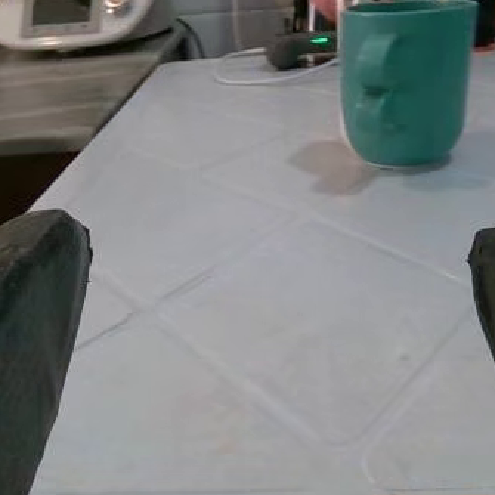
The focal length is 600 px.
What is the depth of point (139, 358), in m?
0.235
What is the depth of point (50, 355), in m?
0.083
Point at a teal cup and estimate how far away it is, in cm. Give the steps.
Location: (404, 49)
Edges: (342, 83), (467, 83)
Apparent span = 467 − 342 = 125 px
Actual span ≈ 7.5 cm
Distance from the camera = focal length × actual span / apparent span = 600 × 7.5 / 125 = 36.0 cm
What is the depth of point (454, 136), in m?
0.374
